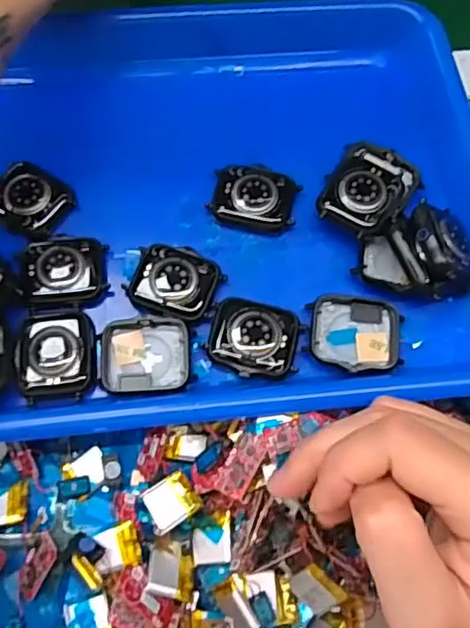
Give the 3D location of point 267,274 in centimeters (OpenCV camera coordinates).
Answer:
(1.7, -2.1, 31.8)

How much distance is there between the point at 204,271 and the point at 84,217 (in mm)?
75

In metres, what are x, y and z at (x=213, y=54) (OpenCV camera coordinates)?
(-0.014, -0.166, 0.375)

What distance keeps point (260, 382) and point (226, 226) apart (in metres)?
0.087

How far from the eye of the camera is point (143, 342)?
0.301 m

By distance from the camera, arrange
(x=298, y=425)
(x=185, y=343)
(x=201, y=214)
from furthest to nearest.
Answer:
1. (x=201, y=214)
2. (x=185, y=343)
3. (x=298, y=425)

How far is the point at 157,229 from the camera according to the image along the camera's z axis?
1.060ft

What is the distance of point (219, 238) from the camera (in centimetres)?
32.2

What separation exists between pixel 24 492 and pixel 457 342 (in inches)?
8.74

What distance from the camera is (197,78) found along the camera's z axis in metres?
0.372

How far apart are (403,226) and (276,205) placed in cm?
6.7

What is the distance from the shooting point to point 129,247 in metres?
0.317

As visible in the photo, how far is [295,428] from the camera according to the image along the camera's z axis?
0.268 m

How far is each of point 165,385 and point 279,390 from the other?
0.181 ft

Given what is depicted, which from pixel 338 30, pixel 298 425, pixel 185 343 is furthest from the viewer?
pixel 338 30

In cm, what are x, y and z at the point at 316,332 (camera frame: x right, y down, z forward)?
(4.0, 0.9, 30.2)

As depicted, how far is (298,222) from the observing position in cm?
32.5

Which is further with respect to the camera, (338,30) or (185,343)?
(338,30)

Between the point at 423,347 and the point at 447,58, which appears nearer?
the point at 423,347

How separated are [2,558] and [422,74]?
1.117 ft

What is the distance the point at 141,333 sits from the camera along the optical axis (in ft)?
0.991

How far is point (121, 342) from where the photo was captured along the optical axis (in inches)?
11.80

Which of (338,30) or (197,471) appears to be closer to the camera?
(197,471)
